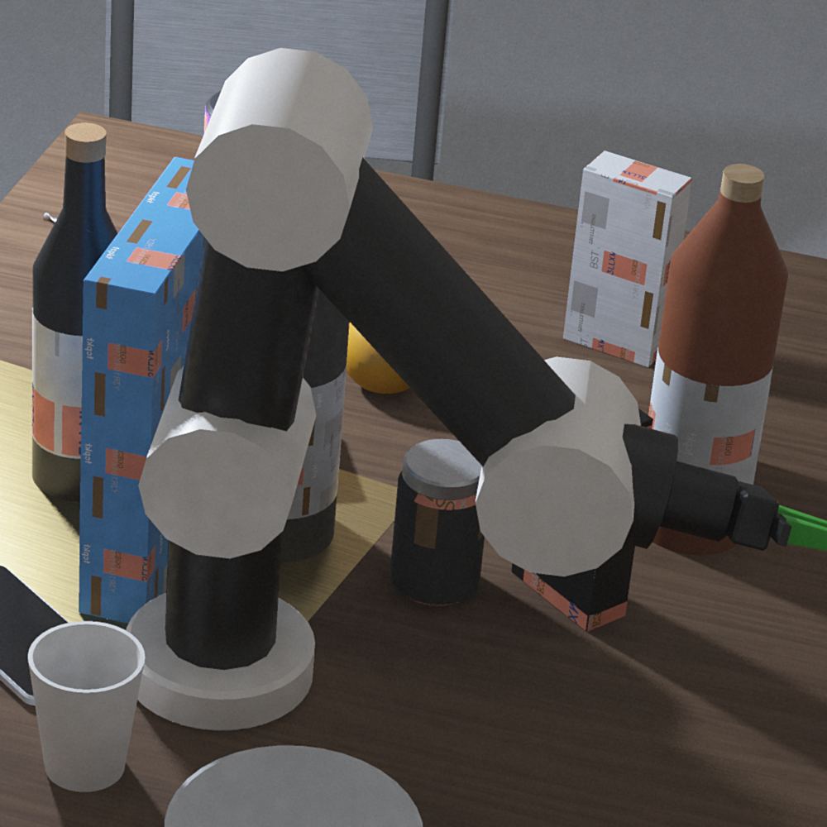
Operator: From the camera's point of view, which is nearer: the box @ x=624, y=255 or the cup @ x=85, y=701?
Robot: The cup
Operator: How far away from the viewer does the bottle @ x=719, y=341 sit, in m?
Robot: 2.12 m
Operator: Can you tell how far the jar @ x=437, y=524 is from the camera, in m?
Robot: 2.09 m
